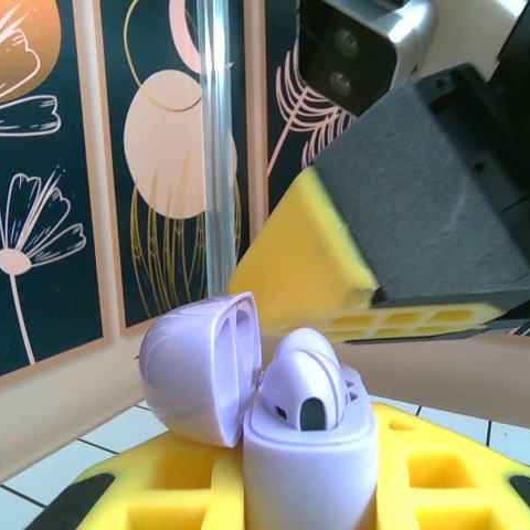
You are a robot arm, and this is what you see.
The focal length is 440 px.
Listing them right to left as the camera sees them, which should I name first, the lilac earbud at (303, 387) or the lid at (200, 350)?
the lilac earbud
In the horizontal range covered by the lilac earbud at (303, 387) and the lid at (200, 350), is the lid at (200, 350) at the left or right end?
left
